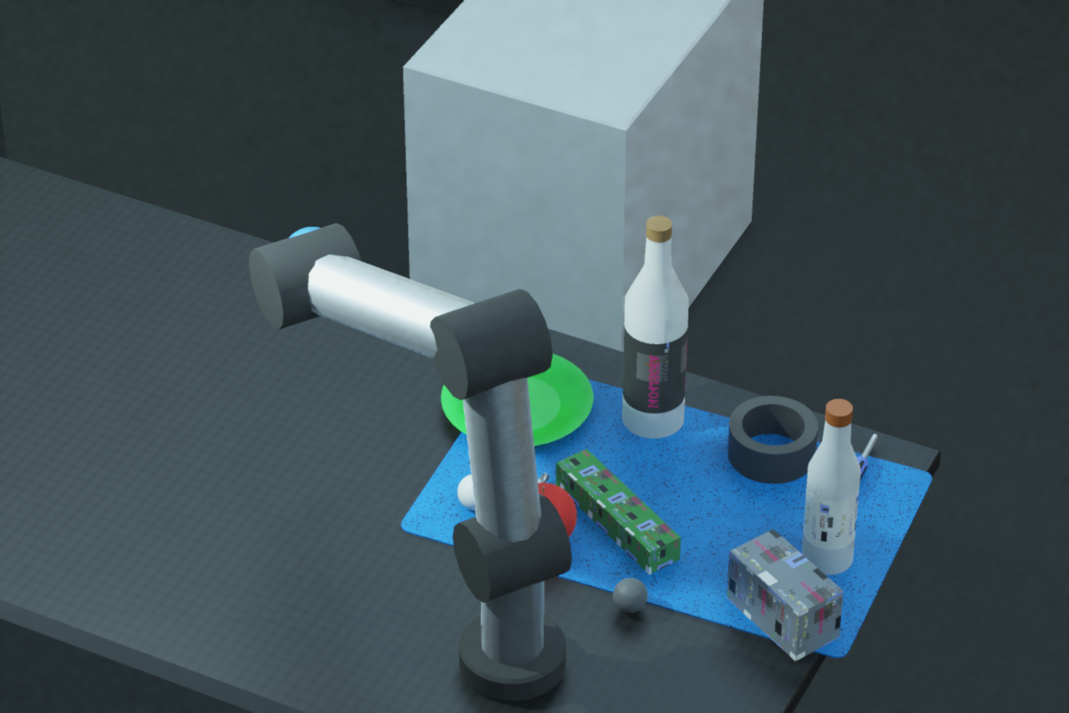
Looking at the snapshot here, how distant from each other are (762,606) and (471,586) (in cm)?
35.2

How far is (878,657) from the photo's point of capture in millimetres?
4861

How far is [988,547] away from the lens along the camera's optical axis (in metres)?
5.049

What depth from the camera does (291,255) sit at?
344.7cm

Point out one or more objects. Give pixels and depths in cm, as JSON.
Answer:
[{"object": "box", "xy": [784, 594], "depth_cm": 356.3}]

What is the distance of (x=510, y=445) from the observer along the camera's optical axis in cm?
336.7

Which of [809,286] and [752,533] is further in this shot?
[809,286]

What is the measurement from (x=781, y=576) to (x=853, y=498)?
0.131 metres

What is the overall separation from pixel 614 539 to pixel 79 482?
2.129 feet

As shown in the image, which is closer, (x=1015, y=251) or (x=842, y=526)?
(x=842, y=526)

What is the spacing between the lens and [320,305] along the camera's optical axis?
344.1 centimetres

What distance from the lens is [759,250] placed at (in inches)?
221.91

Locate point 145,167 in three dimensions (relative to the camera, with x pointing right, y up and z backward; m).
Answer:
(-0.711, 0.346, -5.825)

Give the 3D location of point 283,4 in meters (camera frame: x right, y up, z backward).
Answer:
(-0.492, 0.690, -6.236)

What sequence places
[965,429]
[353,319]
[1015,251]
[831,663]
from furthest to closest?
[1015,251] > [965,429] > [831,663] > [353,319]

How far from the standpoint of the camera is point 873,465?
3.843 meters

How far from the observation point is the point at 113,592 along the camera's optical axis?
3.678 m

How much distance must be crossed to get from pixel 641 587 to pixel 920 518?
1.552m
